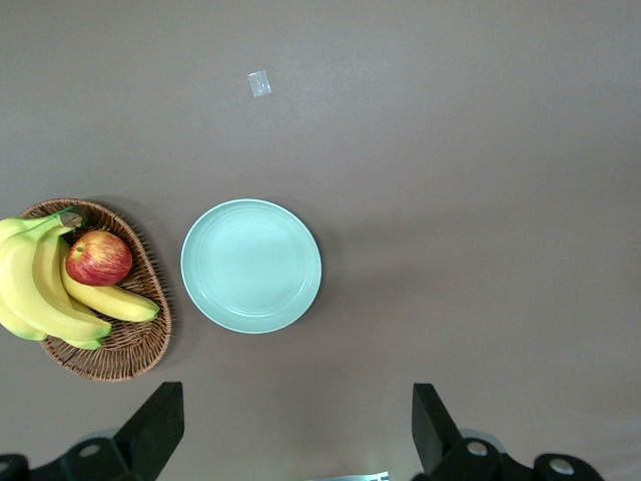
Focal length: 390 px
Input: Were the photo reflected across its vertical midline, where would the red-yellow apple end up, left or right? Return JSON.
Output: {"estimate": "right"}
Input: If the camera had to dodge the red-yellow apple, which way should it dodge, left or right? Return JSON.
Output: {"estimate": "right"}
